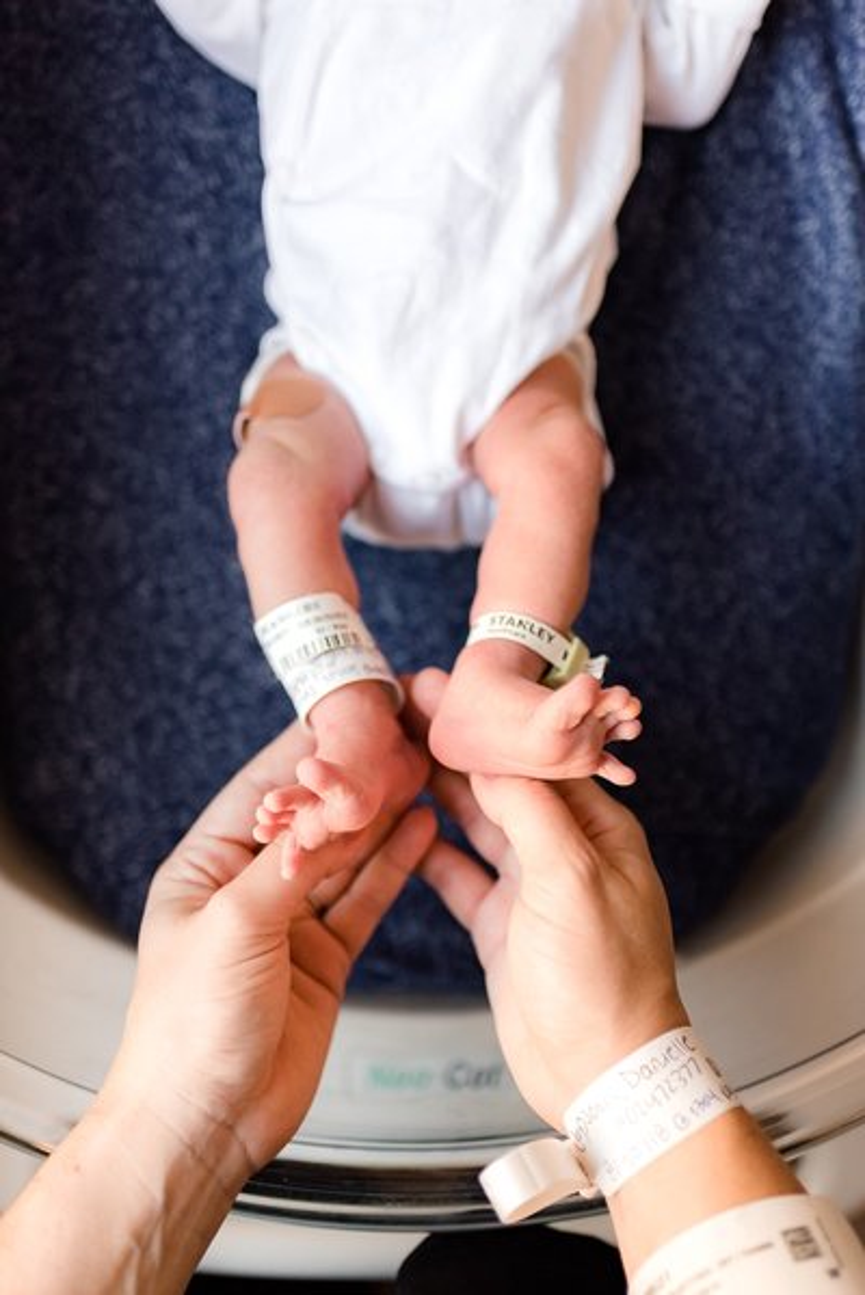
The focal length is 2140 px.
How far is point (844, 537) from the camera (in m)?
0.991
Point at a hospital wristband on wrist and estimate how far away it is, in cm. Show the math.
Position in the image: (615, 1127)
Opposite edges: (494, 1207), (712, 1062)
Size in pixels = sqrt((712 - 494)^2 + (1207 - 1062)^2) = 262 px
True size: about 8.5 cm
Depth = focal length * true size / size in pixels = 2140 * 8.5 / 262 = 69.4 cm
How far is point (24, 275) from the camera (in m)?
0.977
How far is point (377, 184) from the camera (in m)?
0.860
